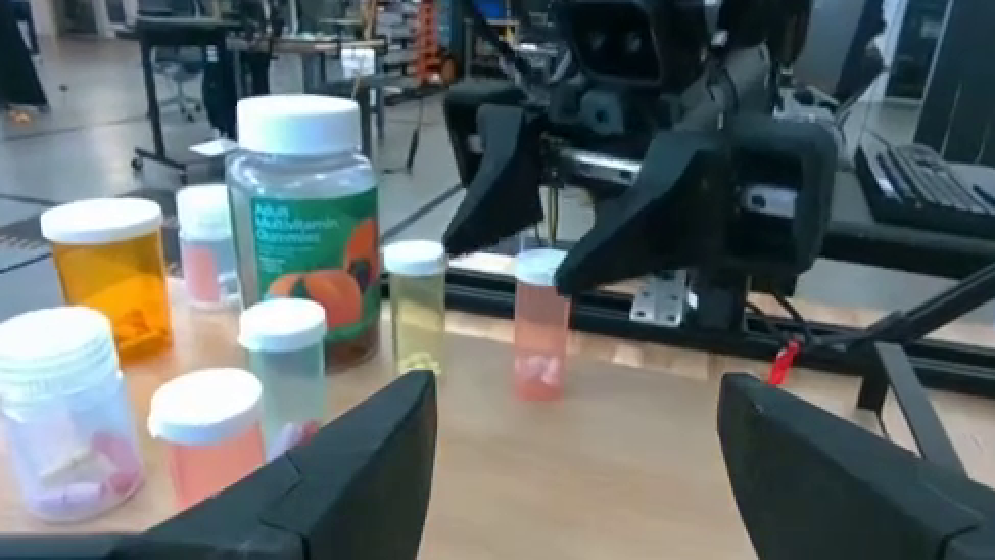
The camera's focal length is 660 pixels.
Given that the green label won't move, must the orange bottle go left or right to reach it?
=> right
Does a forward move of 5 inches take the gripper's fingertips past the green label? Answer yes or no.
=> No.
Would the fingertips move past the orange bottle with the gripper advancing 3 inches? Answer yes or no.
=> No.
